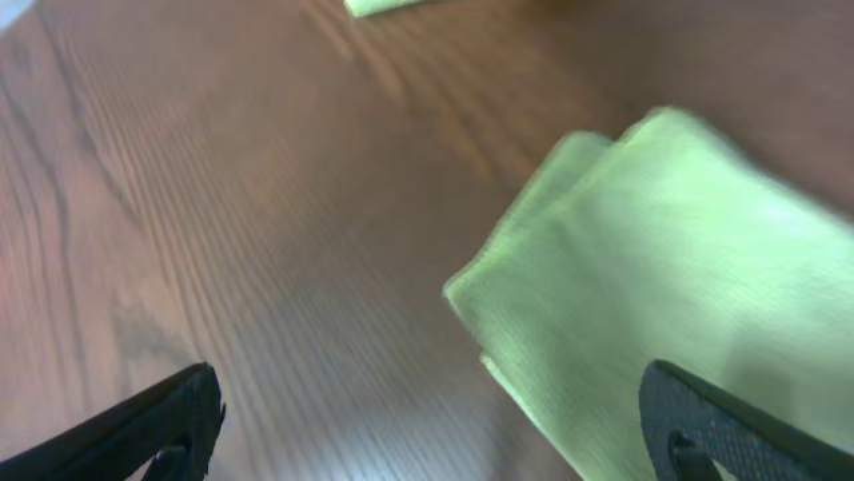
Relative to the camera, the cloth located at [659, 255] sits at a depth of 17.6 centimetres.
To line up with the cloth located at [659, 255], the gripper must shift right.
